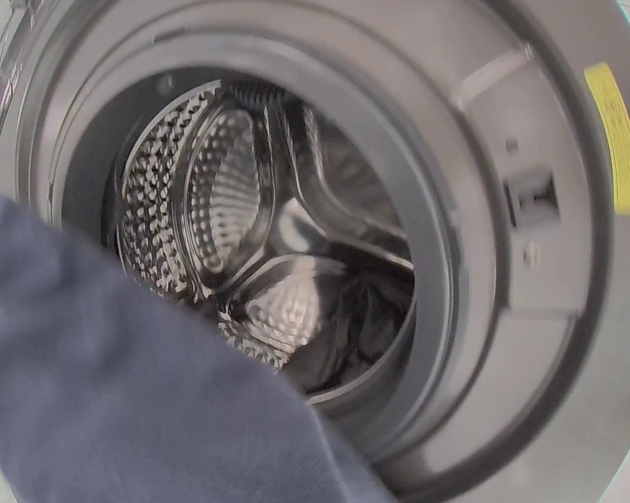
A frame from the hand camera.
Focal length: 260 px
how much behind the surface at (386, 466) is the dark garment at (369, 323)
Answer unknown if you can't see it.
5.0 inches

Tell me how far into the scene the surface at (403, 125) sits, measured from the camera.
3.9 inches

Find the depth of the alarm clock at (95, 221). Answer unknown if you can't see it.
unknown

